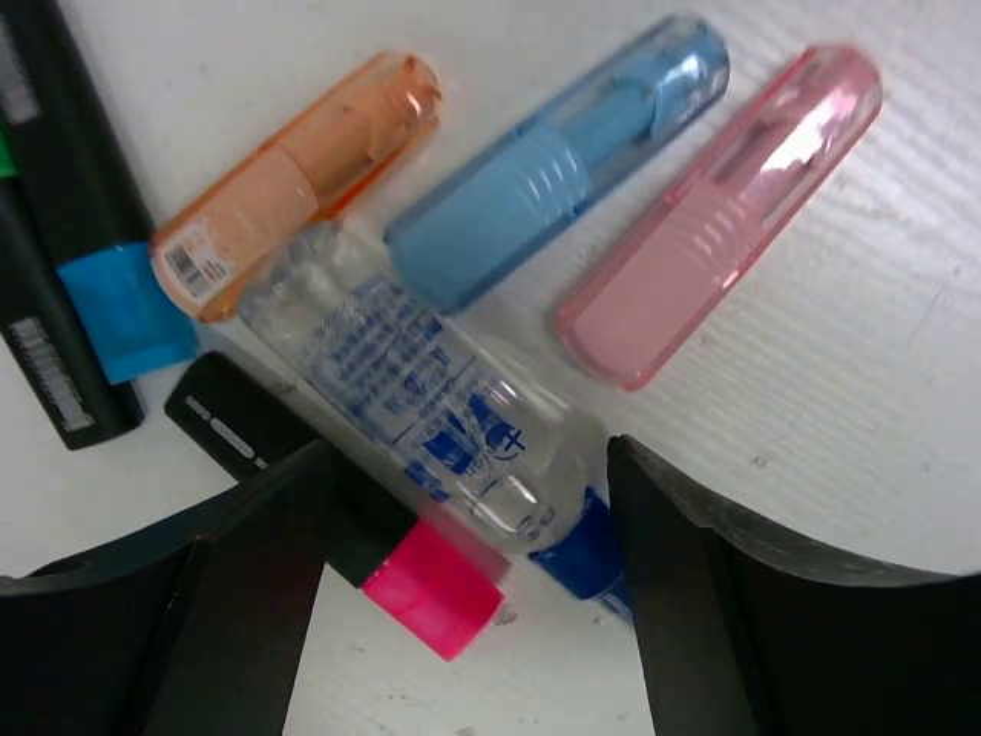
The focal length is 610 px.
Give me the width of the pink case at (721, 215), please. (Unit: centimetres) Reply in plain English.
The real-world width of the pink case at (721, 215) is close to 2.4 centimetres.
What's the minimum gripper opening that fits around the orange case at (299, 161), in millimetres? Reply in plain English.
The width across the orange case at (299, 161) works out to 21 millimetres.
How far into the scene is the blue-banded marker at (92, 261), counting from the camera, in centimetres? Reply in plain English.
The blue-banded marker at (92, 261) appears at a camera distance of 14.8 centimetres.
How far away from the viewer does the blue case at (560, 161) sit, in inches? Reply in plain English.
In camera coordinates, the blue case at (560, 161) has a depth of 5.2 inches.
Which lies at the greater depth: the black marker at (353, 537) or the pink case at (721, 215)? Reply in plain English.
Between the black marker at (353, 537) and the pink case at (721, 215), the object deeper in the scene is the black marker.
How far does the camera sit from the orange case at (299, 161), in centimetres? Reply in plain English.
The distance from the camera to the orange case at (299, 161) is 13.7 centimetres.
